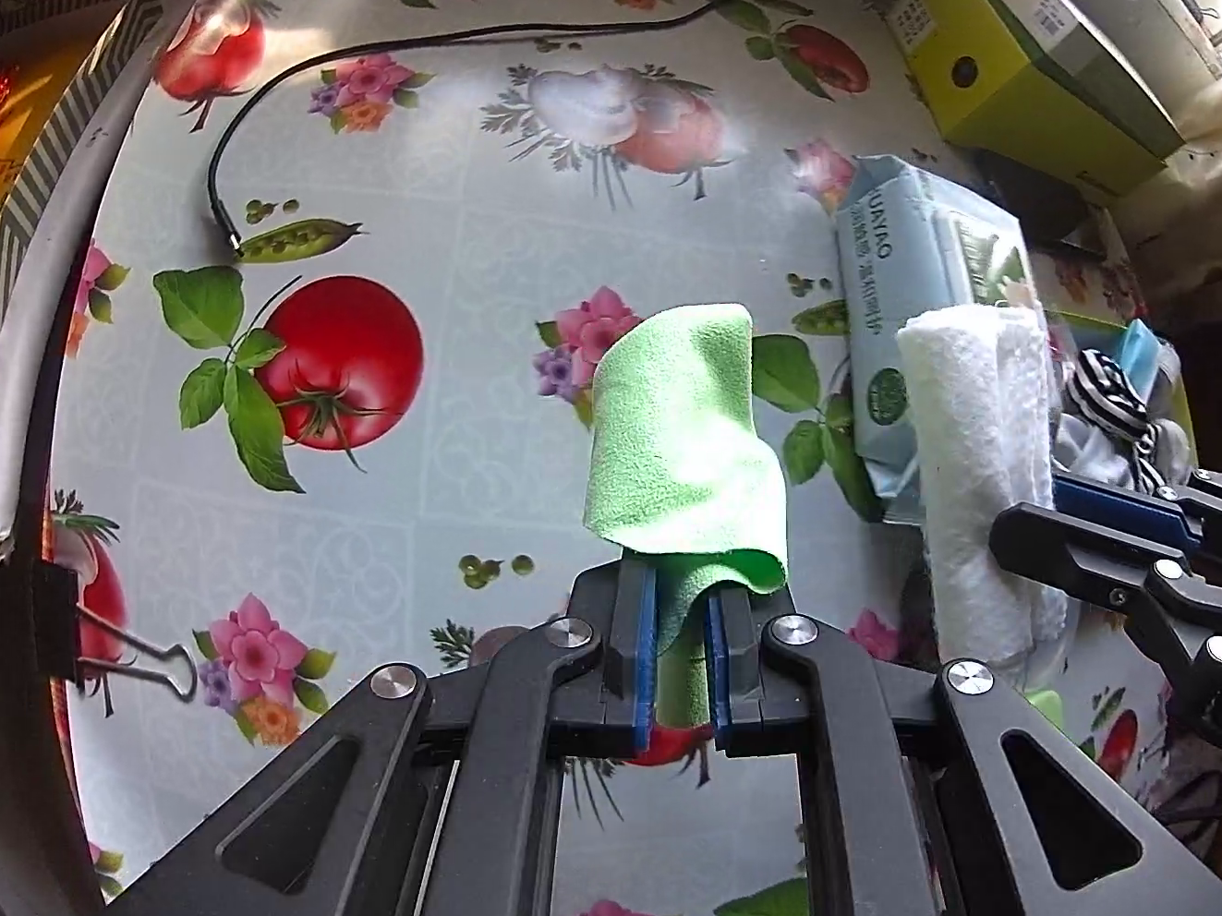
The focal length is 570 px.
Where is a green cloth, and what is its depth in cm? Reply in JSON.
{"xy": [683, 479], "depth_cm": 10.3}
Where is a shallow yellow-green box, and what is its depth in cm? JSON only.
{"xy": [1011, 70], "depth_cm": 28.8}
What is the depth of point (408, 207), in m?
0.21
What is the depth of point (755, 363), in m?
0.24
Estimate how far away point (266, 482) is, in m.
0.16
